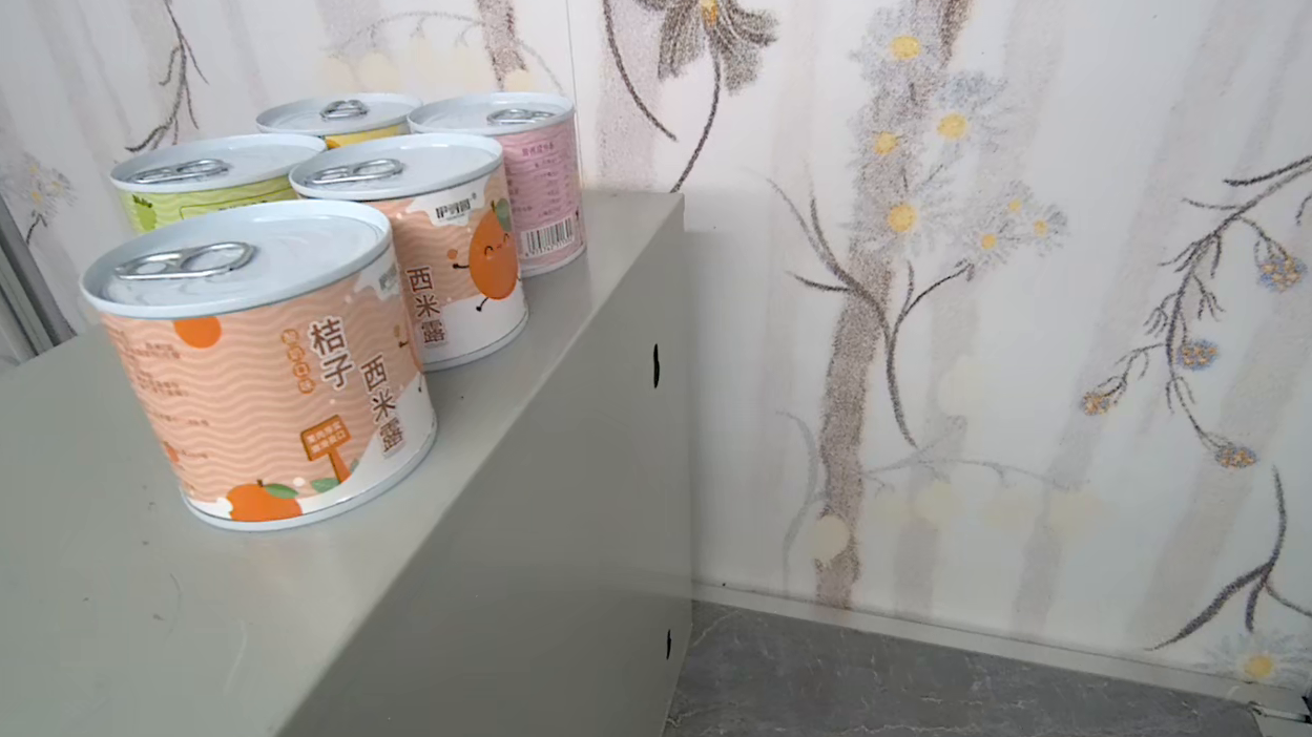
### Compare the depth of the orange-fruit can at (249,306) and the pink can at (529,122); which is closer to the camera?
The closer one is the orange-fruit can.

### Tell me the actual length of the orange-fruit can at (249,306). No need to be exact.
Roughly 96mm.

